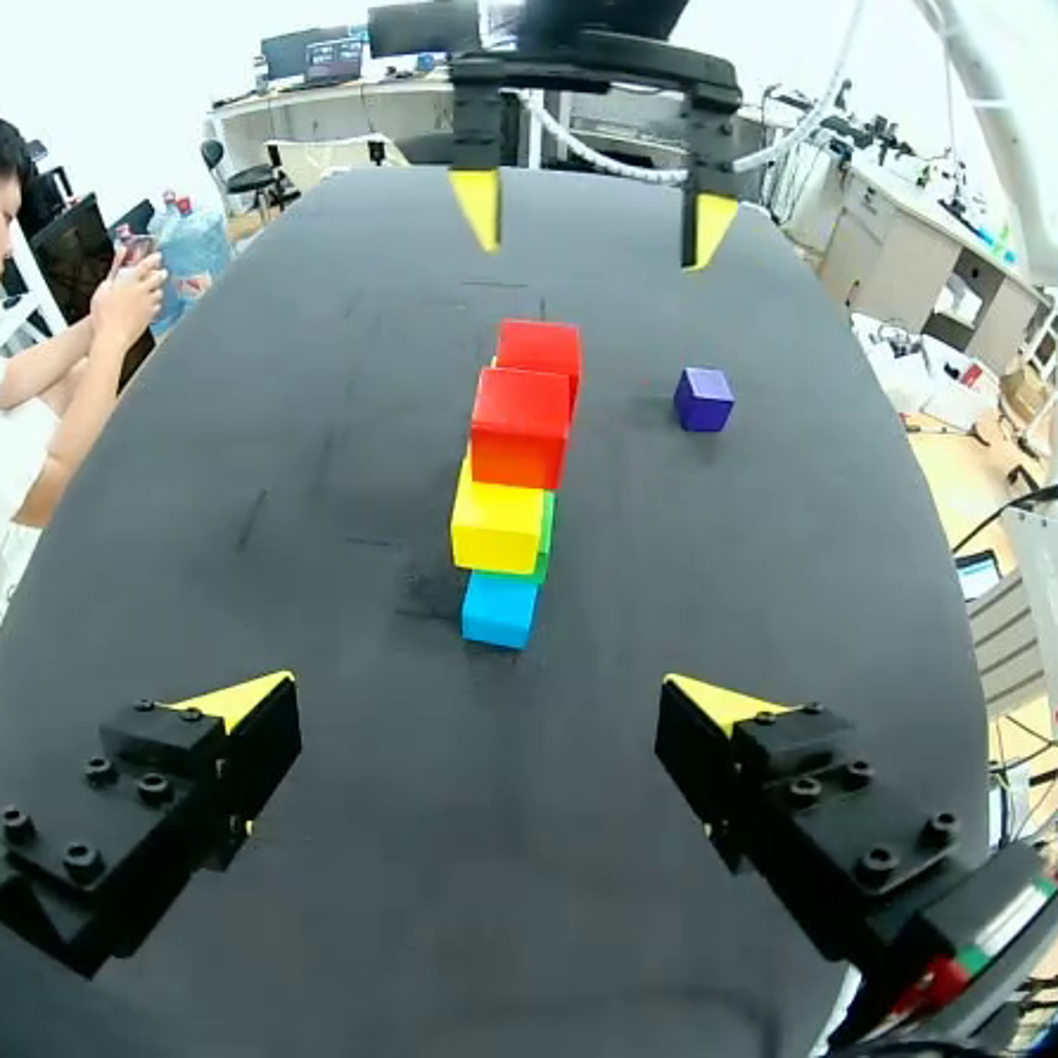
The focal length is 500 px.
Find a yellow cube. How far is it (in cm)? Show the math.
Pixel: (496, 518)
Edges: (453, 510), (542, 526)
Span in the image = √((542 − 453)² + (526 − 510)²) = 90 px
Actual span ≈ 3.1 cm
Depth = focal length × actual span / span in the image = 500 × 3.1 / 90 = 17.2 cm
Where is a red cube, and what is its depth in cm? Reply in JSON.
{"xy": [518, 430], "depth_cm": 15.6}
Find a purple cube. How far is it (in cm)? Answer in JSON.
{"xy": [703, 394], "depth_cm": 29.0}
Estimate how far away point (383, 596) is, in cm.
24.9
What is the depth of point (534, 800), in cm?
18.9
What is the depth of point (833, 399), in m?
0.338
